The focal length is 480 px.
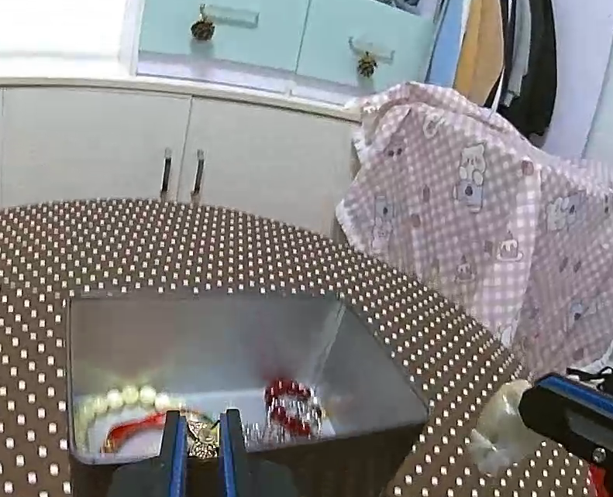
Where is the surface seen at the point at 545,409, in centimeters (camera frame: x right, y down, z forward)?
(9.3, 5.6, 15.8)

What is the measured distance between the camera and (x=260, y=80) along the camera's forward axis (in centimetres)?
106.4

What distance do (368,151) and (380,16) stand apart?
356 mm

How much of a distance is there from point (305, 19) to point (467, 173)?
0.503 m

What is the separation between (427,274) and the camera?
3.306 feet

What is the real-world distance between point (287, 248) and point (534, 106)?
120.2 centimetres

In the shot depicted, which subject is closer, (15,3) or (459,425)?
(459,425)

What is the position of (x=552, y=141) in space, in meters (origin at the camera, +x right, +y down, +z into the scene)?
(0.794, -0.353, 1.360)

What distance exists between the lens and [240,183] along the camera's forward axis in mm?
1049

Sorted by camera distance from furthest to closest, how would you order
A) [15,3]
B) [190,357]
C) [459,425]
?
[15,3], [459,425], [190,357]

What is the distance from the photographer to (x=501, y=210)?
32.90 inches

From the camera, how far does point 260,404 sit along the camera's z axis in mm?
254

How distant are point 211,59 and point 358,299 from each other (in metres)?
0.788

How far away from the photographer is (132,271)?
13.73 inches

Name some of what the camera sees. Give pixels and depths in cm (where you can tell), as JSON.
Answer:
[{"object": "small metallic trinket", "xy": [199, 438]}, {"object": "pale bead bracelet", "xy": [121, 402]}, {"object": "red bead bracelet", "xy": [293, 399]}, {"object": "dark metal box", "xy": [385, 385], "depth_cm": 21.7}]

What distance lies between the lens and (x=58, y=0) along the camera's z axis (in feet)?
3.480

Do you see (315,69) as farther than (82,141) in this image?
Yes

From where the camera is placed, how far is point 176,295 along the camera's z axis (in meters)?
0.213
